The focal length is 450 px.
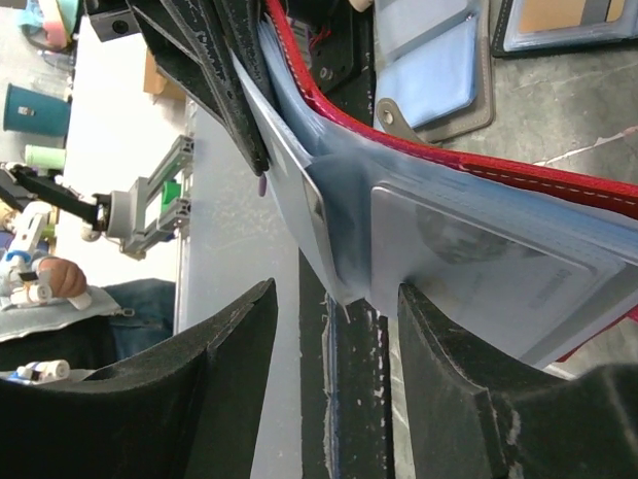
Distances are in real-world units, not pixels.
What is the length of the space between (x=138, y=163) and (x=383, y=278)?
2.683 m

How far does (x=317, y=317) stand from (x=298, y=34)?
0.285 meters

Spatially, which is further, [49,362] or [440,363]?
[49,362]

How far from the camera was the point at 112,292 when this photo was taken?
1098 millimetres

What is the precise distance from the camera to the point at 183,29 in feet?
0.448

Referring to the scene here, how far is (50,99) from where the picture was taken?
96.68 inches

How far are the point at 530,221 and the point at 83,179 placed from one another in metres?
2.651

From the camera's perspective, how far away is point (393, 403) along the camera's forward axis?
1.051 ft

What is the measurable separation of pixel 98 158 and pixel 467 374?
107.19 inches

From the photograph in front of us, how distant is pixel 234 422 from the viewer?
100 millimetres

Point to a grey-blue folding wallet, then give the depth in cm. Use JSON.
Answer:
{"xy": [432, 64], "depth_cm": 30.4}

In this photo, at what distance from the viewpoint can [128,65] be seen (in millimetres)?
2700

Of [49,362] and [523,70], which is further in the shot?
[49,362]

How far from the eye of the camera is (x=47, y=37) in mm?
2650

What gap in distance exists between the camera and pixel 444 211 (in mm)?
112

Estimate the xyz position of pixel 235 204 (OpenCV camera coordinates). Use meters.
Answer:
(-0.113, -0.048, 0.621)

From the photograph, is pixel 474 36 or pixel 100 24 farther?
pixel 474 36

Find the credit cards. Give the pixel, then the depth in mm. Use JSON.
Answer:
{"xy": [494, 262], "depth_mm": 113}

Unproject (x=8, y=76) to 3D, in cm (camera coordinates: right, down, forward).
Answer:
(-163.7, -86.0, 246.3)
